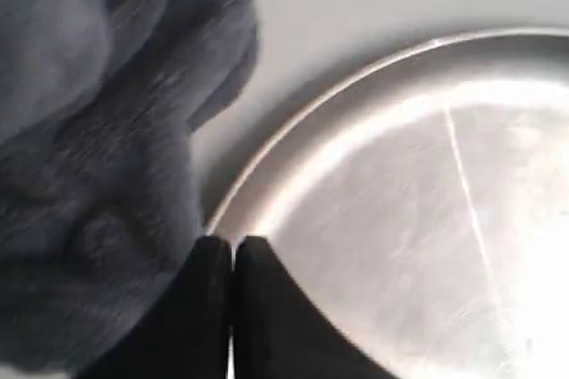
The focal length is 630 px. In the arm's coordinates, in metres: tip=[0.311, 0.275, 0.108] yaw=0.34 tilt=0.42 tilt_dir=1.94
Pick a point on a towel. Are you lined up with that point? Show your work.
Towel: pixel (35, 21)
Spot straight below the gripper: (226, 248)
Offset right in the image ~ -0.049 m
Offset up in the image ~ 0.064 m
Image right, in the arm's axes = (cos(yaw), sin(yaw)) = (cos(0.34), sin(0.34)) = (0.943, 0.333)
Image up, in the arm's axes = (-sin(yaw), cos(yaw)) = (-0.333, 0.943)
Move = offset right * image right + offset up * image up = -0.049 * (0.943, 0.333) + 0.064 * (-0.333, 0.943) = (-0.068, 0.044) m
New position = tip + move = (0.311, 0.275) + (-0.068, 0.044) = (0.243, 0.319) m
Length of the move = sqrt((-0.068)**2 + 0.044**2) = 0.081 m
Lined up (within 0.02 m)? 0.081 >= 0.02, so no
